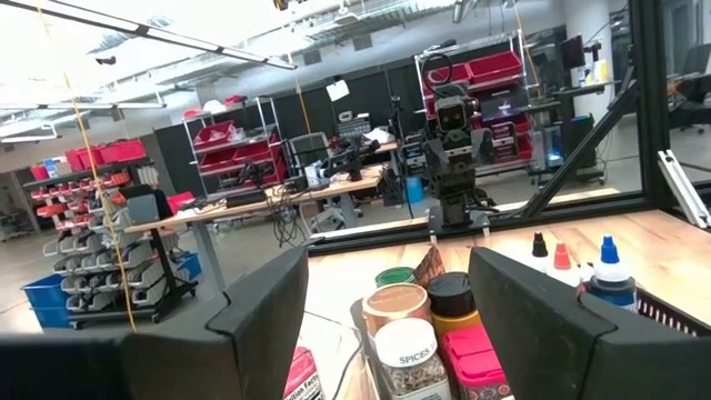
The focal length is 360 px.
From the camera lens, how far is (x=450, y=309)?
12.23 inches

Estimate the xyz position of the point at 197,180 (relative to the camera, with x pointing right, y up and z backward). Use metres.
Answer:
(-2.085, 0.292, -4.638)

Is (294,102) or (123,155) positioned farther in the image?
(294,102)

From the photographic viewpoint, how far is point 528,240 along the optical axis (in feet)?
2.136

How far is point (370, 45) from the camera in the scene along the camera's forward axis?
14.463 feet

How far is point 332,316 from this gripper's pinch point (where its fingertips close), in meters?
0.467

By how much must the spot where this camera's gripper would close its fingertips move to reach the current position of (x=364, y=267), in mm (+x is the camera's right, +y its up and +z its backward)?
(3, -107, -598)

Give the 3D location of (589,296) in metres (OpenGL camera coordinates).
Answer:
(0.047, -0.019, -0.072)

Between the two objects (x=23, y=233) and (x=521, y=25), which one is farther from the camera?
(x=23, y=233)

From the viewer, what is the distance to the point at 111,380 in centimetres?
3.5

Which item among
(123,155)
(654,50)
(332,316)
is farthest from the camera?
(123,155)

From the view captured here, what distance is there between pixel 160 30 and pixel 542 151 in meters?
3.875

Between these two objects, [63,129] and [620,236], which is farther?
[63,129]

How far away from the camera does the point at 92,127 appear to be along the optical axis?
472.0 centimetres

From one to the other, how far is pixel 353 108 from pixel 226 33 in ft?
5.364

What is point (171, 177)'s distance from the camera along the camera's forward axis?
469.6 centimetres

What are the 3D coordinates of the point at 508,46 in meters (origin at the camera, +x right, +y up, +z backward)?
(1.698, 1.779, -4.047)

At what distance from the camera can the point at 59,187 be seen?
2.915m

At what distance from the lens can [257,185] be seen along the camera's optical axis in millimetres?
3043

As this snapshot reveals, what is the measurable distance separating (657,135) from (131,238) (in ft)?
10.117

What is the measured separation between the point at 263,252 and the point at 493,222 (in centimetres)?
335.0

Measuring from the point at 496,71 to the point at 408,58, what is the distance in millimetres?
1056

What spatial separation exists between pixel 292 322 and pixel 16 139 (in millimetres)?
6034

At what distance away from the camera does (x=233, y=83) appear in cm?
468.8

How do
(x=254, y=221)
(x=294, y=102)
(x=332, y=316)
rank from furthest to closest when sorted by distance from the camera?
(x=254, y=221)
(x=294, y=102)
(x=332, y=316)

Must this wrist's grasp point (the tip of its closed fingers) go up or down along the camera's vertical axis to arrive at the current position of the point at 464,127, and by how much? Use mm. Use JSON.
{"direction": "up", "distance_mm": 144}

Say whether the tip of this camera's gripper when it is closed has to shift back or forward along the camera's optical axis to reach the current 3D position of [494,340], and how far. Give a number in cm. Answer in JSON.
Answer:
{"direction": "back", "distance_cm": 1.8}
